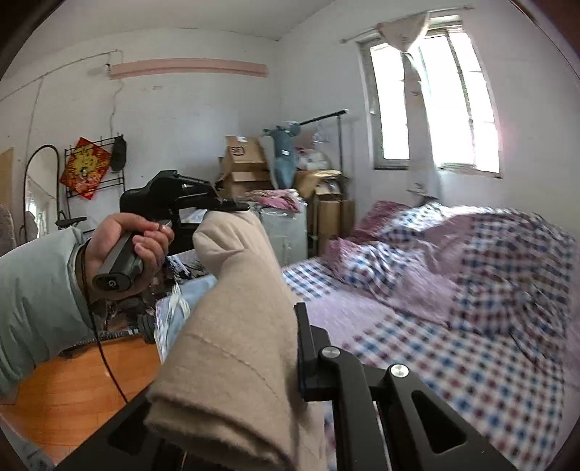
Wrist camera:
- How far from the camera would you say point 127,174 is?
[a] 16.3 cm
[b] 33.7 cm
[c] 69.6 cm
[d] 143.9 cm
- [d] 143.9 cm
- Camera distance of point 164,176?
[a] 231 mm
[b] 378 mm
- [a] 231 mm
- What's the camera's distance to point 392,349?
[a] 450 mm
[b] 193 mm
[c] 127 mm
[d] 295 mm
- [a] 450 mm
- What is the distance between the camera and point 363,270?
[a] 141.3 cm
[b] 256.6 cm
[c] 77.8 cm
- [c] 77.8 cm
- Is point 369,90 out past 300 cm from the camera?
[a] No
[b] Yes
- [a] No
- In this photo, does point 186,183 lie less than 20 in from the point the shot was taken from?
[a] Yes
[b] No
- [a] Yes
